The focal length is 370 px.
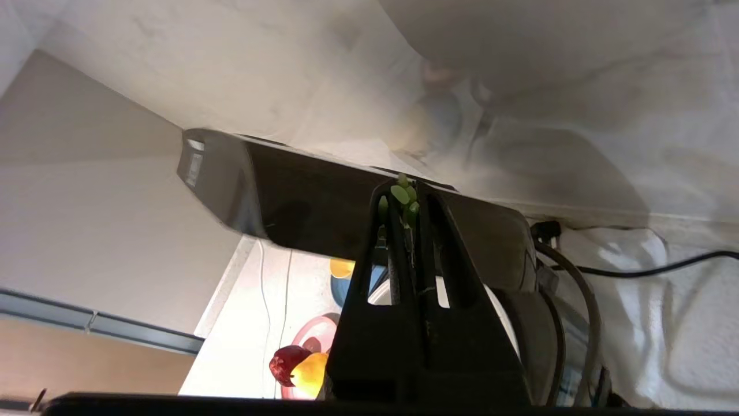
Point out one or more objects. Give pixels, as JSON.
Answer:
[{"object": "lid", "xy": [288, 196]}]

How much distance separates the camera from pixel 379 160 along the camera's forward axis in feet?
2.078

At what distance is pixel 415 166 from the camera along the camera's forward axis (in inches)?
22.78
